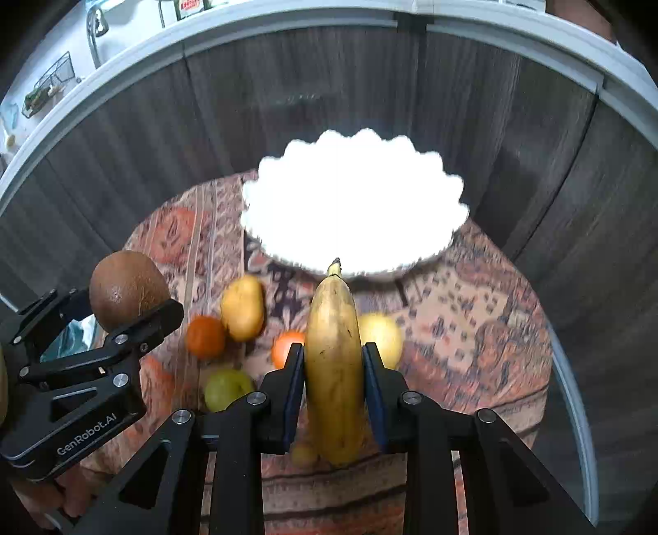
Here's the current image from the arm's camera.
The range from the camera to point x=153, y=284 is 116 millimeters.
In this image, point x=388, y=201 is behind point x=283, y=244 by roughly 51 millimeters.
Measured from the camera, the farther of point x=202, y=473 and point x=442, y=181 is point x=442, y=181.
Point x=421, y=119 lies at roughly 445 millimeters from the camera.
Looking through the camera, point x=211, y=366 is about 248 millimeters away.
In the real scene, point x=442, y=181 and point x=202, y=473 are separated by 376 millimeters, point to point.
